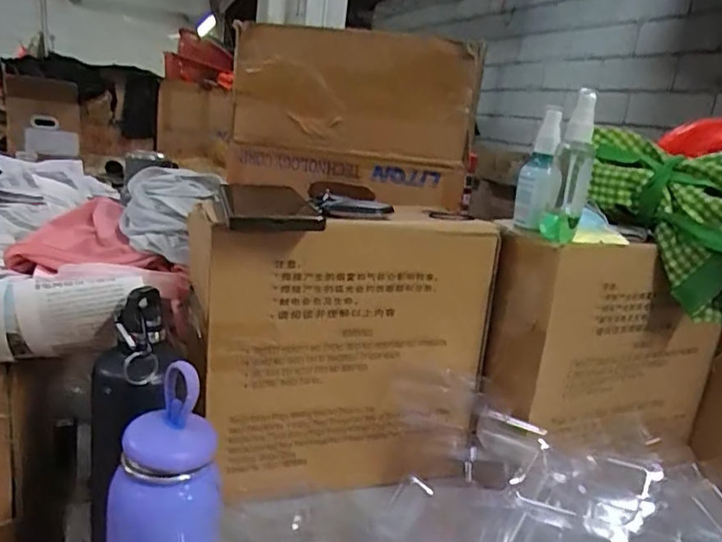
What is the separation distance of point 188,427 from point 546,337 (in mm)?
337

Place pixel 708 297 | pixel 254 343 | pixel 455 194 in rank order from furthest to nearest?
pixel 455 194 → pixel 708 297 → pixel 254 343

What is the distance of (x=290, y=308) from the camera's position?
0.536 meters

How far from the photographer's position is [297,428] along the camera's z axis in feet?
1.885

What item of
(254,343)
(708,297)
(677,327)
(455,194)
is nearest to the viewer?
(254,343)

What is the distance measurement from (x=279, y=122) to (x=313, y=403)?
44.4cm

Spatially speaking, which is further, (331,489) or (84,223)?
(84,223)

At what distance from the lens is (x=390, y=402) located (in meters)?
0.603

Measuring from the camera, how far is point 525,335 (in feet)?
1.925

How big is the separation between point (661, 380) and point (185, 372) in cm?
53.0

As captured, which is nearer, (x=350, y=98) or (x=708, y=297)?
(x=708, y=297)

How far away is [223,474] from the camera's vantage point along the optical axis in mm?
553

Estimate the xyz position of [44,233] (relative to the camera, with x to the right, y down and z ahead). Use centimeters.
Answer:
(-36.0, -4.2, 67.7)

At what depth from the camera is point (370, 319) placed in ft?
1.870

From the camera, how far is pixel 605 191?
63.8 cm

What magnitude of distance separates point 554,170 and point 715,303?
20.7cm

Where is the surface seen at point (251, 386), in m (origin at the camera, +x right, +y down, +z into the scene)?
(-0.100, 0.105, 0.546)

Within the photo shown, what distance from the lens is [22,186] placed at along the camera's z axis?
50.73 inches

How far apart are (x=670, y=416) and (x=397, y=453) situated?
327 mm

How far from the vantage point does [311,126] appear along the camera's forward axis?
79.7 cm

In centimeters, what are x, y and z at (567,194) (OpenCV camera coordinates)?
(20.2, -7.5, 58.6)

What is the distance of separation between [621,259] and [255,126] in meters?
0.531

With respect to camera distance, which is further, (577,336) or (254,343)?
(577,336)
